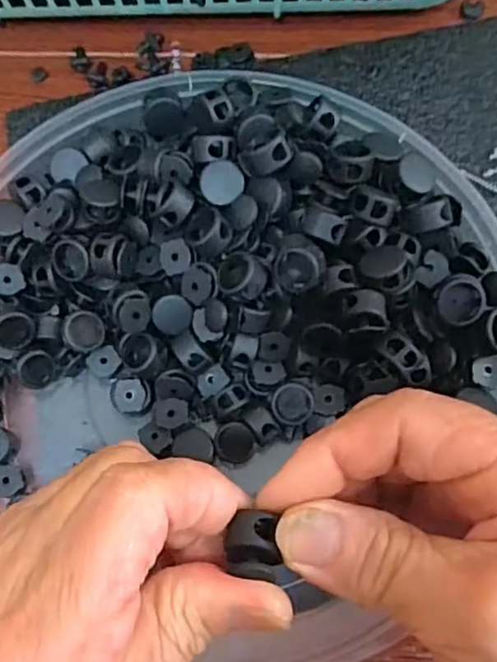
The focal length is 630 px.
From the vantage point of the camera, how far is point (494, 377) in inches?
9.73

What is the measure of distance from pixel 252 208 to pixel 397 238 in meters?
0.056

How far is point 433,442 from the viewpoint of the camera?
157 millimetres

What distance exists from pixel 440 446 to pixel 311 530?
39 mm

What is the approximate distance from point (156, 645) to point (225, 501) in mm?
40

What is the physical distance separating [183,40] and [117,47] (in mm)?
34

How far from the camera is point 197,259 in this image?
246 mm

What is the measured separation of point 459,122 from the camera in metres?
0.309

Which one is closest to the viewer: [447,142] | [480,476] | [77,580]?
[77,580]

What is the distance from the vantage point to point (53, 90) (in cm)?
32.5

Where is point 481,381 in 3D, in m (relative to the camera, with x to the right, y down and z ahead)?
(0.088, 0.020, 0.247)

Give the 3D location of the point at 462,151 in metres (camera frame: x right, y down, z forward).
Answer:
(0.095, -0.079, 0.306)

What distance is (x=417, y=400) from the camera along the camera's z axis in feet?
0.537

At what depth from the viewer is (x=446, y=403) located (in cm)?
16.2

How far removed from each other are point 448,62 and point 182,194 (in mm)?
156

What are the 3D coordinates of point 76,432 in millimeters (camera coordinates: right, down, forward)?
(-74, 44, 265)

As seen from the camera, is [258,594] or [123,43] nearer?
[258,594]

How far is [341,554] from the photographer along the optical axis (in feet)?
0.529

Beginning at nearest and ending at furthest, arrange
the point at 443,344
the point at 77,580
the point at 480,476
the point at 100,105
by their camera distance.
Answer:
the point at 77,580
the point at 480,476
the point at 443,344
the point at 100,105

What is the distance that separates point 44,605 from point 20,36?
0.303 m

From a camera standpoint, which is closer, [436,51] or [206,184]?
[206,184]

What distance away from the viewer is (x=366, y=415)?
16.5cm

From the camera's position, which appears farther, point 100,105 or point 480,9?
point 480,9
